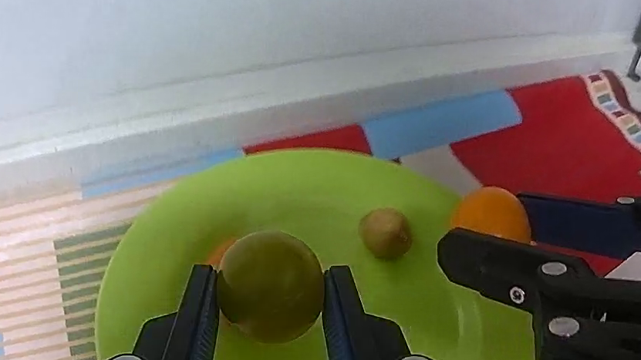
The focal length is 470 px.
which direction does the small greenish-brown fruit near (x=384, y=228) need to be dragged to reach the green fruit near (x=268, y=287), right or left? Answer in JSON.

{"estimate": "left"}

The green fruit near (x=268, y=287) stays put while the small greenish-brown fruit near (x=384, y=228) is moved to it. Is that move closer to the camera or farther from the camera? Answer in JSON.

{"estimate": "closer"}

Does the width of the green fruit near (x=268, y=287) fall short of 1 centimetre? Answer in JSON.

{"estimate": false}

